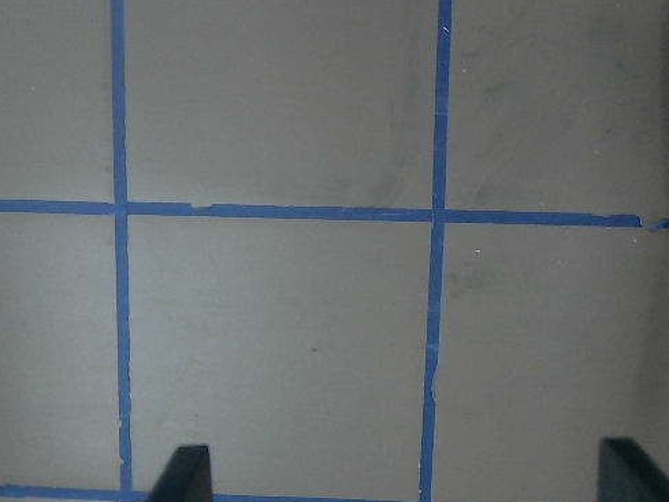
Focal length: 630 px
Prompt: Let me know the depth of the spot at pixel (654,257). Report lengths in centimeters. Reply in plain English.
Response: The distance between the lens and the spot at pixel (654,257) is 47.6 cm.

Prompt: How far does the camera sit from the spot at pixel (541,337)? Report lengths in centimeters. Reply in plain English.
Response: The z-distance from the camera to the spot at pixel (541,337) is 49.3 cm.

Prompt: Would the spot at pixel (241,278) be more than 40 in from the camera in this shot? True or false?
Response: false

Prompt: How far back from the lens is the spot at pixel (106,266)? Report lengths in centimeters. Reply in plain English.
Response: The camera sees the spot at pixel (106,266) at a depth of 50.4 cm.

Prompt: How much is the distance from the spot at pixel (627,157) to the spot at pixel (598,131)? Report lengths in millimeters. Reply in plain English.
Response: Straight-line distance, the spot at pixel (627,157) to the spot at pixel (598,131): 30 mm.

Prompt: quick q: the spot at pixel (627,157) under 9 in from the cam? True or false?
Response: false

